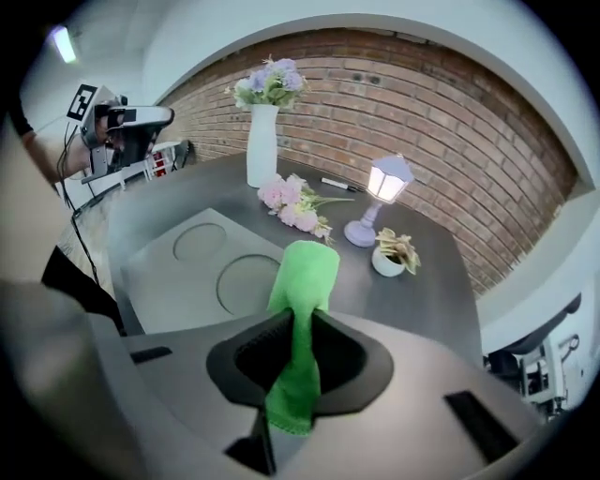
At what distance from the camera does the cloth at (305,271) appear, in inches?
4.3 inches
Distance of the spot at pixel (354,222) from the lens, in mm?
317 millimeters
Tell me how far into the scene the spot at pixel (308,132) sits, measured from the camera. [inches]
22.7 inches
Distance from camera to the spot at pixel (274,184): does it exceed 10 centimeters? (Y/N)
Y
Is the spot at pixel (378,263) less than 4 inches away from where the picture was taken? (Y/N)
N
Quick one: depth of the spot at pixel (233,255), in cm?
16.9 centimeters
